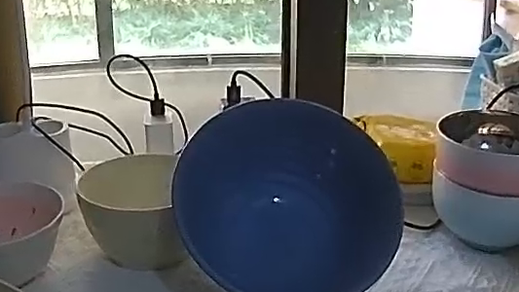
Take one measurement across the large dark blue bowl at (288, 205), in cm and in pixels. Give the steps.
True span ≈ 17.2 cm
Edges: (171, 206), (402, 206)
Apparent span = 402 - 171 = 231 px
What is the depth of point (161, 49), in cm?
218.5
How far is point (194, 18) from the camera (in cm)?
212.6
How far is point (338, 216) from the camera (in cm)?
47.7
